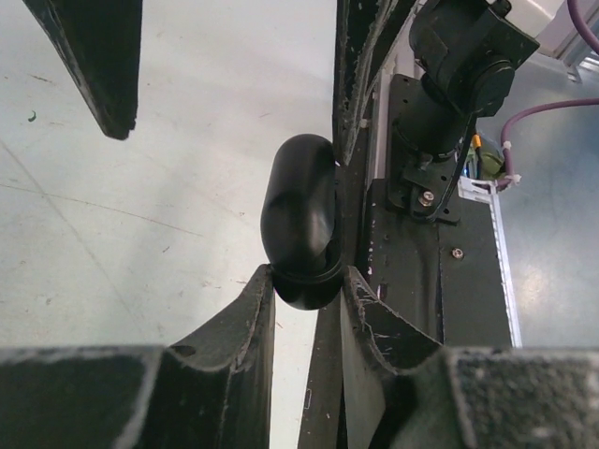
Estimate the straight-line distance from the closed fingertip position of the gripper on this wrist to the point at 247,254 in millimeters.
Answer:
156

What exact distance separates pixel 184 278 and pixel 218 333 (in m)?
0.203

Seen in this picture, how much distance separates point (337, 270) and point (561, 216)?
375 millimetres

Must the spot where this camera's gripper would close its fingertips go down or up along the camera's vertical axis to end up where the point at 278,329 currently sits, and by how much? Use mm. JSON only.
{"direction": "down", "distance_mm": 53}

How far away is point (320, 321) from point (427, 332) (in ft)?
0.261

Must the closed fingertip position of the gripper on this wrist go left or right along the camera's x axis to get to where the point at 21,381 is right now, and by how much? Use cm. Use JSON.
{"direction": "left", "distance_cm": 2.8}

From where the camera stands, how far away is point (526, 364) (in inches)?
1.30

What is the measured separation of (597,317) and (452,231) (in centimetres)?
14.5

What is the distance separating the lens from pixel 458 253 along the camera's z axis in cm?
33.4

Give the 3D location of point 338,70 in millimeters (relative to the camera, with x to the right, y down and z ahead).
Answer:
(12, -46, 119)

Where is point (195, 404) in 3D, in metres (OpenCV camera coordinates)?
(-0.013, 0.023, 0.051)

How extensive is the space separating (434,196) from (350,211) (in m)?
0.076

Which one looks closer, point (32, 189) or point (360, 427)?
point (360, 427)

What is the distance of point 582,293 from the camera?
345 millimetres

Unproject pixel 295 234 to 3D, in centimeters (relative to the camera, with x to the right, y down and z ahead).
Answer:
(-0.1, 0.3, 12.2)

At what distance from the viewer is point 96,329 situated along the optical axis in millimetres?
248

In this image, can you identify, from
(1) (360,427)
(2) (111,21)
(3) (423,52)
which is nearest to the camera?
(1) (360,427)

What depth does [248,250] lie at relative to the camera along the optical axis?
0.301 meters

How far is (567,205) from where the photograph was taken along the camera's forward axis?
16.13 inches

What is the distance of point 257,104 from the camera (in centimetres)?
39.4

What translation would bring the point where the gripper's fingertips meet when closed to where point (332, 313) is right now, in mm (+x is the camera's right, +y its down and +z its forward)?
(20, 48, 146)

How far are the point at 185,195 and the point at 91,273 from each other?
8.7 centimetres

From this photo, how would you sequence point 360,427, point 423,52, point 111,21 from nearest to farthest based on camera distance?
point 360,427 < point 111,21 < point 423,52

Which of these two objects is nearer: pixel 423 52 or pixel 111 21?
pixel 111 21

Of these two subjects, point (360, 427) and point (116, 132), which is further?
point (116, 132)

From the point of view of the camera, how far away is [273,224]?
0.126 meters

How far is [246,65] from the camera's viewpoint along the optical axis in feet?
1.392
